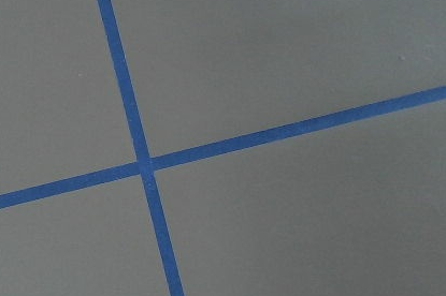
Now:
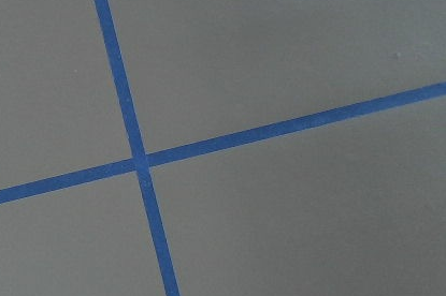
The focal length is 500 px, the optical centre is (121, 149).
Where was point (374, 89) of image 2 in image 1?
[378, 92]
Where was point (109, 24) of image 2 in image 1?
[113, 28]
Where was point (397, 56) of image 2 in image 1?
[401, 58]
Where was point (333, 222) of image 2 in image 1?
[338, 225]
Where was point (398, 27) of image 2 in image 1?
[402, 29]
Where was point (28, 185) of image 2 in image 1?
[33, 188]
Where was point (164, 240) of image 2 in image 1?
[169, 243]
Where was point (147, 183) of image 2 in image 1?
[152, 187]
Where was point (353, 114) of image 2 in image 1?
[357, 117]
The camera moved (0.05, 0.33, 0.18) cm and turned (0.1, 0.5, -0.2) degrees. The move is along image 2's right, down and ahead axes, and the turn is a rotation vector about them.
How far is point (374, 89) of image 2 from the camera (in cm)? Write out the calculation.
Same point in image 1: (378, 92)
Lens distortion: small
With the camera's turn undone = (378, 92) rotated by (-0.1, -0.5, 0.2) degrees = (373, 94)
Disparity in y = 94 − 89 = 5 px, too small to triangulate
Depth ≈ 37.4 cm
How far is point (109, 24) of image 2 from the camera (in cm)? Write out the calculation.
Same point in image 1: (113, 28)
Lens distortion: small
With the camera's turn undone = (113, 28) rotated by (-0.1, -0.5, 0.2) degrees = (109, 29)
Disparity in y = 29 − 24 = 5 px, too small to triangulate
Depth ≈ 37.7 cm
